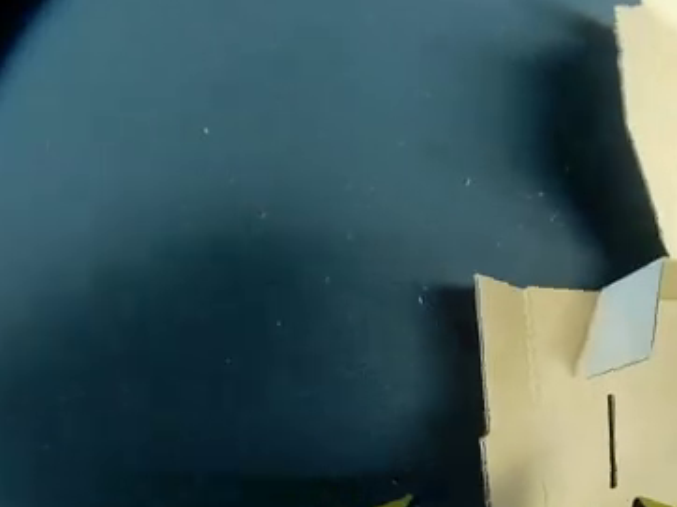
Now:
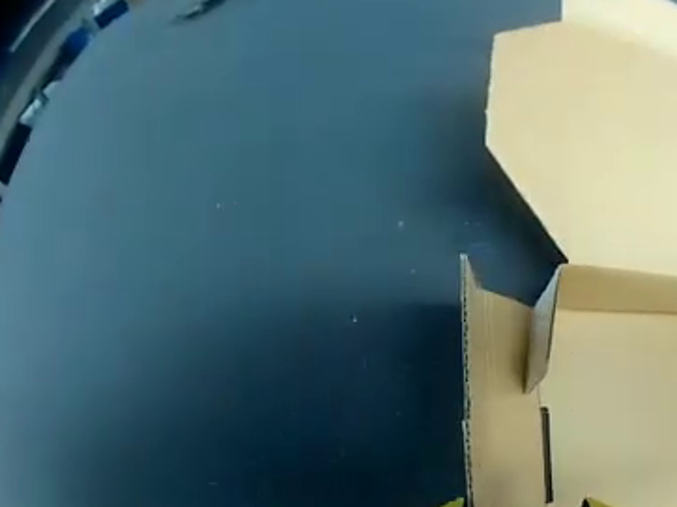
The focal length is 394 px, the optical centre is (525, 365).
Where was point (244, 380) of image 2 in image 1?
[252, 392]
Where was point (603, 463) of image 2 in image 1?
[646, 441]
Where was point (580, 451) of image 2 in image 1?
[631, 433]
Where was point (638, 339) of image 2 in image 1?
[668, 322]
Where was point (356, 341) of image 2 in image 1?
[415, 328]
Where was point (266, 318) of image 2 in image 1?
[281, 299]
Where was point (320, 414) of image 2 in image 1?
[374, 428]
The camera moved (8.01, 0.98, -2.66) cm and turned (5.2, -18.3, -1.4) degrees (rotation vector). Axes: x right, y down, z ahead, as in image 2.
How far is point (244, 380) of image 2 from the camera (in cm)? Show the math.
Same point in image 1: (252, 392)
Lens distortion: too large to triangulate
Estimated depth: about 14.6 cm
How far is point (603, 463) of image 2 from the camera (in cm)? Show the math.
Same point in image 1: (646, 441)
Lens distortion: small
Without the rotation = (646, 441) rotated by (-5.2, 18.3, 1.4) degrees = (807, 501)
Disparity in x = 807 - 603 = 204 px
Pixels from centre = 807 - 525 = 282 px
Depth = (focal length * move right - pixels from centre * move ahead) / disparity = (394 * 8.01 - 282 * (-2.66)) / 204 = (3155.94 - (-750.12)) / 204 = 3906.06 / 204 = 19.1 cm
